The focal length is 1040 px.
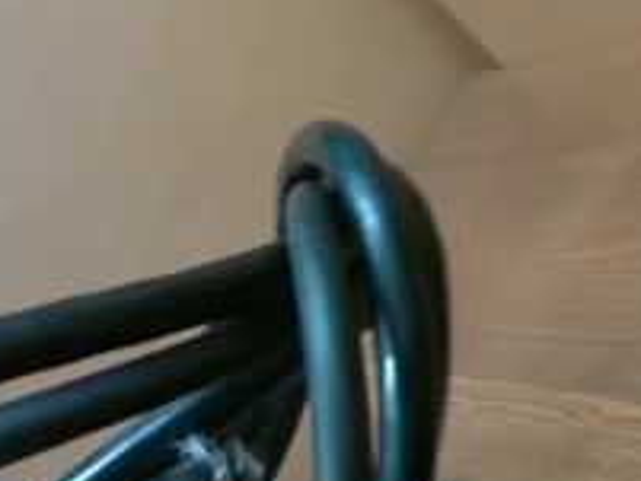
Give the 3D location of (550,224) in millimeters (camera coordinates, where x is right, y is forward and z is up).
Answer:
(181, 811, 12)

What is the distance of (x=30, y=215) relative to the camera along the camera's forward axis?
38.92 inches

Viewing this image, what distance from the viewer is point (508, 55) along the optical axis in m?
1.098

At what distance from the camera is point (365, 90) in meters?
1.130

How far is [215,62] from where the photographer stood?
41.68 inches

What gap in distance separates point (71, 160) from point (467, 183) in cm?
35.6

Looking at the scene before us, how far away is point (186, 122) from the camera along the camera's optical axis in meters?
1.046

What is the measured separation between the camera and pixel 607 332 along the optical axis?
0.658 m

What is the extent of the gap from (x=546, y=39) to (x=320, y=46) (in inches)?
9.47

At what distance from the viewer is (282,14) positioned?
108.8cm

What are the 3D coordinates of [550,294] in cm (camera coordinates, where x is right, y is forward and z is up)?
(16.6, 74.4, -4.0)

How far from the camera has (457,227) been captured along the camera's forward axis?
0.941 m

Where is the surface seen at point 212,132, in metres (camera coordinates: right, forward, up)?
(-0.100, 1.057, 0.107)

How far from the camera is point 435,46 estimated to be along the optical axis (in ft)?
3.828
